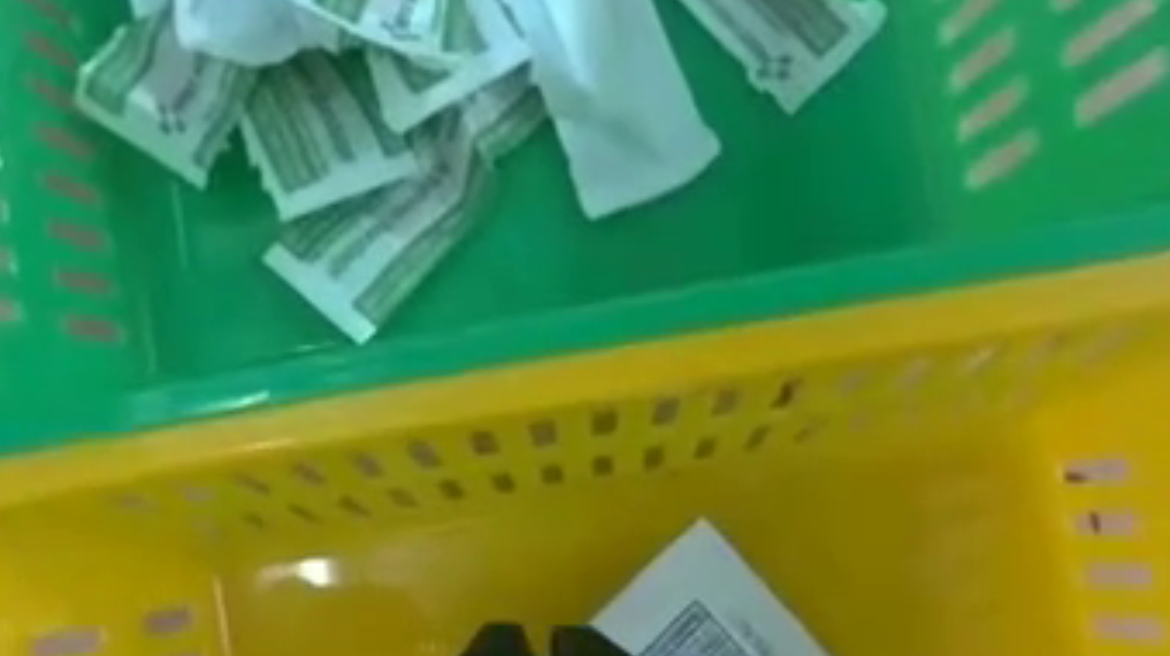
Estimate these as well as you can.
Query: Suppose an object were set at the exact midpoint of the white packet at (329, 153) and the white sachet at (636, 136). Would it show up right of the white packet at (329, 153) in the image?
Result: yes
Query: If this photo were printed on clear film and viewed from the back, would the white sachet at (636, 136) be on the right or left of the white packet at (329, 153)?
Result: left
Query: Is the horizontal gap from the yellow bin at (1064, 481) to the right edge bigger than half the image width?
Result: no
